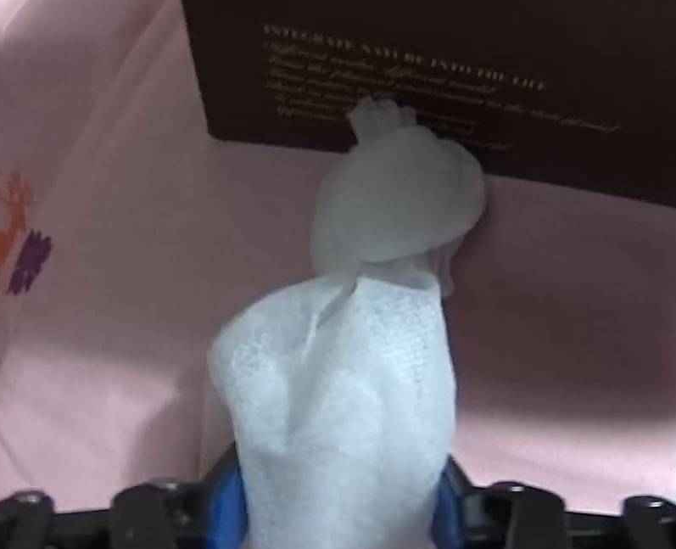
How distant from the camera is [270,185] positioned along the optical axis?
212 mm

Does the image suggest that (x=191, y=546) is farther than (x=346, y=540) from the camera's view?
No

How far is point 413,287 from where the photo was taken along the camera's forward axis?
154 millimetres

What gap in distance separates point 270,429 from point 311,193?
10.1 cm

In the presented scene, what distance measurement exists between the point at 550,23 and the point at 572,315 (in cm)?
9.8

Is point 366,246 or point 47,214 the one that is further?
point 47,214

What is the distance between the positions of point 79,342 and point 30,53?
6.49 inches

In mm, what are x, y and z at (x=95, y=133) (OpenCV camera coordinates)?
(-93, -54, 225)

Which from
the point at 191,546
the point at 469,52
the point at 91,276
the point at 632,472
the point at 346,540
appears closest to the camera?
the point at 191,546

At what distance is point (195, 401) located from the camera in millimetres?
181

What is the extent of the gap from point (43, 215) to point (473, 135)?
0.153 meters

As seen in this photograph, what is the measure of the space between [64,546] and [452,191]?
12.9 cm

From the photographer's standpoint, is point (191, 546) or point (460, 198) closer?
point (191, 546)

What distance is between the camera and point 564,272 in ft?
0.661

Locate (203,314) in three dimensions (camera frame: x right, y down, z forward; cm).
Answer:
(-4.2, 1.2, 19.3)

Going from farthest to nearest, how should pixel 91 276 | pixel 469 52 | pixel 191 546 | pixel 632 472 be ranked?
pixel 91 276 → pixel 632 472 → pixel 469 52 → pixel 191 546

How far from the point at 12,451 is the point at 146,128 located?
124mm

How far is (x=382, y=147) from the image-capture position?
170 millimetres

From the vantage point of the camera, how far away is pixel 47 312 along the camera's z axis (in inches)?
7.60

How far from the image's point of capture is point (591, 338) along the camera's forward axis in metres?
0.193

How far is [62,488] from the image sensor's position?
0.551 ft

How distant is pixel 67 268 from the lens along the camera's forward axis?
200 mm

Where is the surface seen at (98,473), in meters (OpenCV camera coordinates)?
(-0.071, 0.058, 0.171)
